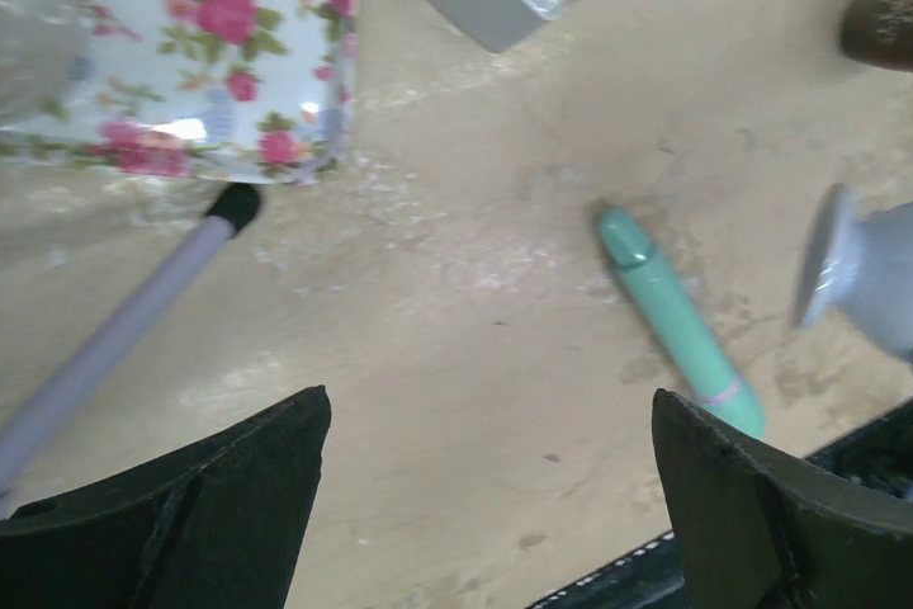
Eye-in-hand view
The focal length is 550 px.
**How far is the floral tray at 209,95 beyond where the jaws currently end, along the gripper axis (cm)?**
16.2 centimeters.

**quick check: the floral tray at 209,95 left or right of the tool tip**
Left.

